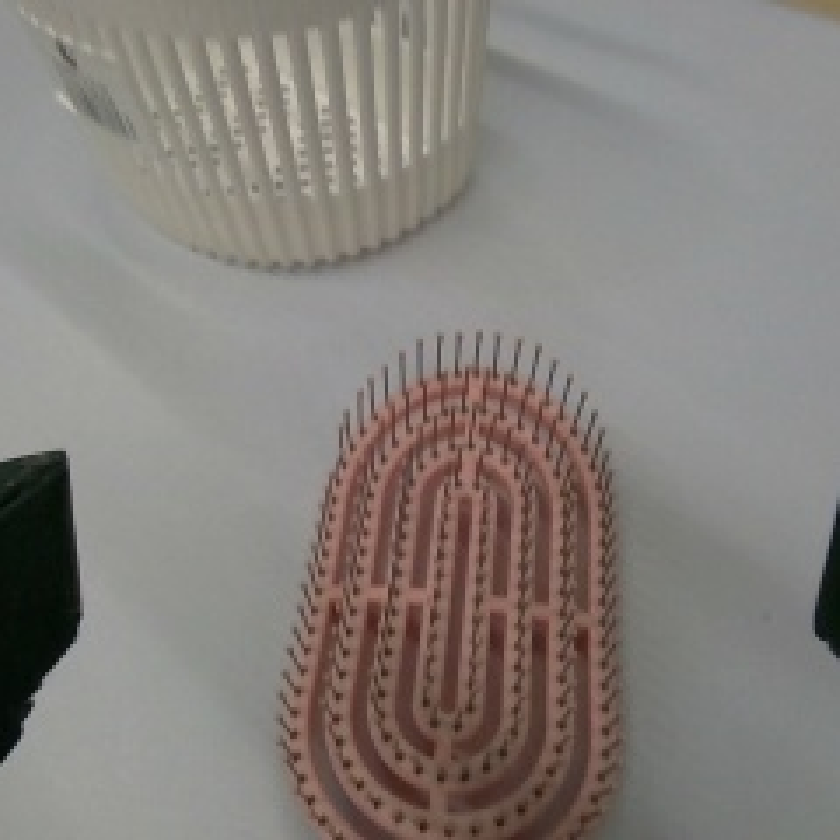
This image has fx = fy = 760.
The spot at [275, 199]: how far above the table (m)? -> 0.033 m
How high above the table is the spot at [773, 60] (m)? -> 0.000 m
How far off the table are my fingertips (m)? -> 0.082 m
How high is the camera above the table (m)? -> 0.180 m
